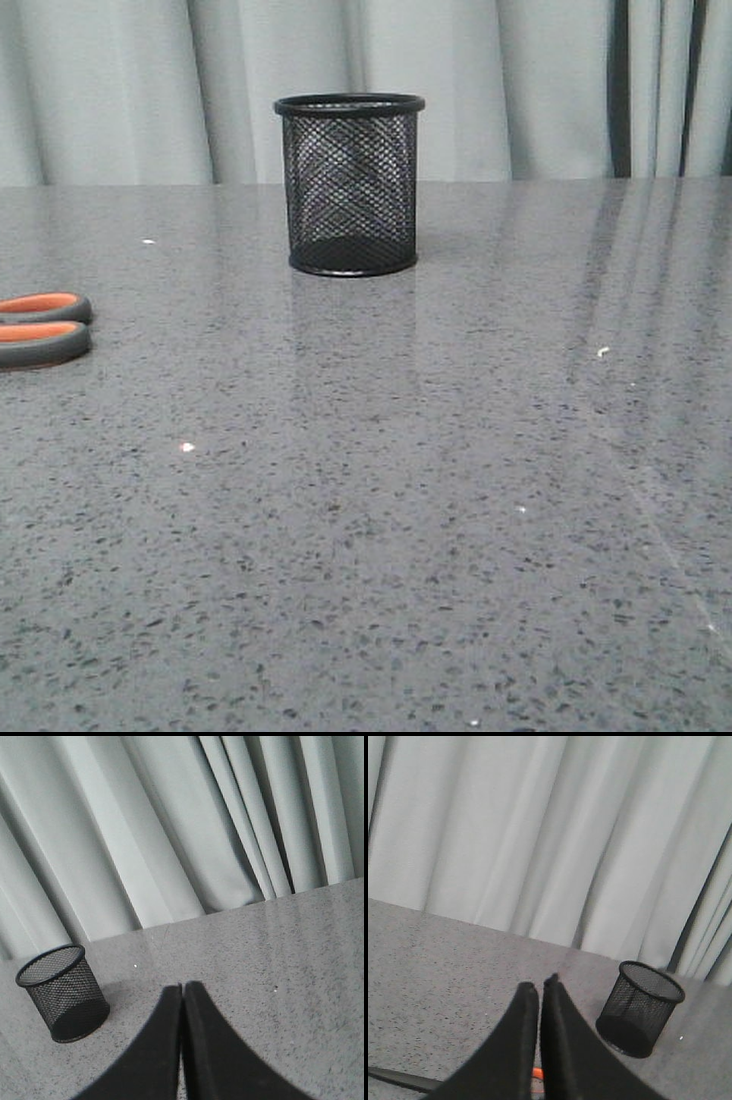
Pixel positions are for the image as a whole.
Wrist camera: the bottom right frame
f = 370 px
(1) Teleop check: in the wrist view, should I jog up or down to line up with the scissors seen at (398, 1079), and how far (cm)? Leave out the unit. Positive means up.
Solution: -19
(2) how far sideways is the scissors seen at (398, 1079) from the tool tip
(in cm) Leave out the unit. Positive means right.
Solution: -12
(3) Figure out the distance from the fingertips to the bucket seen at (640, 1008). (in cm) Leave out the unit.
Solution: 39
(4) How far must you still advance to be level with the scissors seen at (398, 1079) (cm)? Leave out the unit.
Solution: 16
